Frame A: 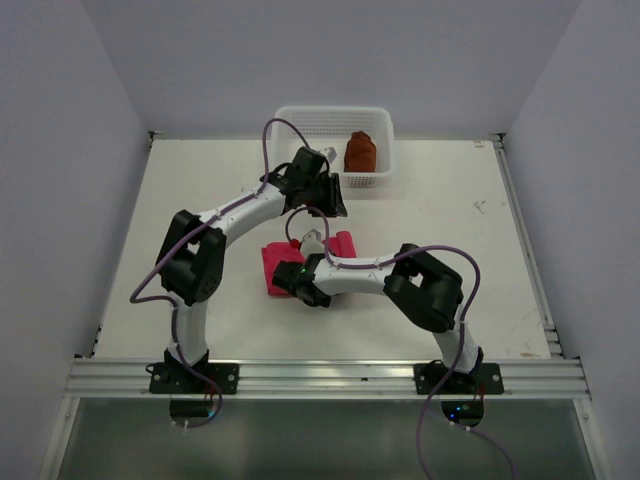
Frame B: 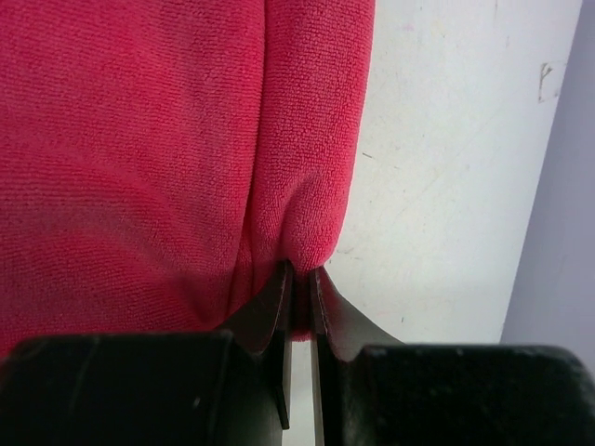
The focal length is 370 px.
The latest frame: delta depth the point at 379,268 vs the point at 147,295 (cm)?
Around 13 centimetres deeper.

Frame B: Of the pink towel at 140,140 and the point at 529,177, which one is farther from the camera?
Farther: the point at 529,177

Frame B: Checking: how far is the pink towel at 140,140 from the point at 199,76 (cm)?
It comes to 3 centimetres.

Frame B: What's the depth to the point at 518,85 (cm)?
37 centimetres from the camera.

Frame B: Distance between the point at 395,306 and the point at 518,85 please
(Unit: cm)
roughly 27 centimetres

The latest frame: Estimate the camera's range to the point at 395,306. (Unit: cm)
About 28 centimetres from the camera.

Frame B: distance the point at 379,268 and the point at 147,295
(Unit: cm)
That's roughly 17 centimetres.

